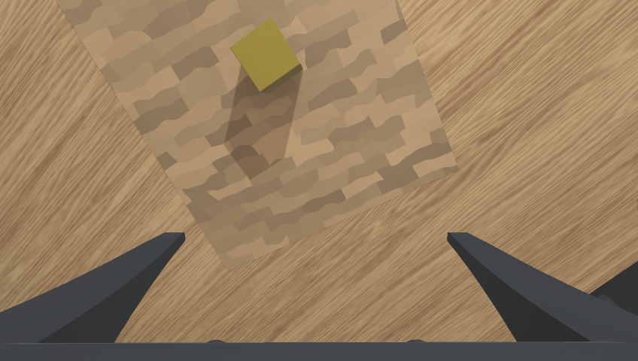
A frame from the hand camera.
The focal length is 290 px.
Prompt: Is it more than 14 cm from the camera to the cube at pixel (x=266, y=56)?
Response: yes

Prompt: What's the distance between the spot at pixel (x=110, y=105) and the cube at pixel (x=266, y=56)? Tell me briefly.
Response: ~18.0 cm

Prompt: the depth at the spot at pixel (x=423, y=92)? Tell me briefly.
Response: 29.1 cm.

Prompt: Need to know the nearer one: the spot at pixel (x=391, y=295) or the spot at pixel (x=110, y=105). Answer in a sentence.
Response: The spot at pixel (x=110, y=105) is in front.

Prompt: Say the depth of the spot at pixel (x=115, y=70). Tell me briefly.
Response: Roughly 28.5 cm.

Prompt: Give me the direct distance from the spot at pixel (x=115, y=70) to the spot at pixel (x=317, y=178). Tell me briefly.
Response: Just about 23.0 cm.

